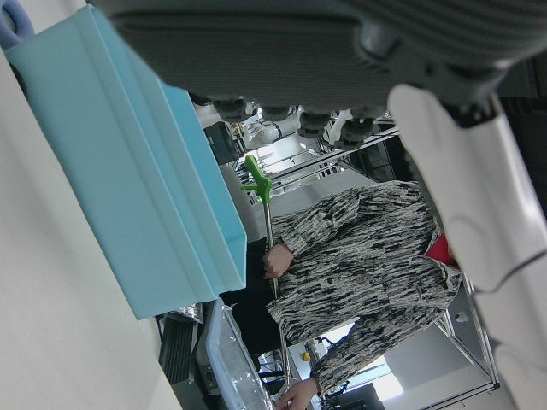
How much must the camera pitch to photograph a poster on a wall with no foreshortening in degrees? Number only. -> 1
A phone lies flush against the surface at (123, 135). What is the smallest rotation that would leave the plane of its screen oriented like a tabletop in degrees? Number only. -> 86
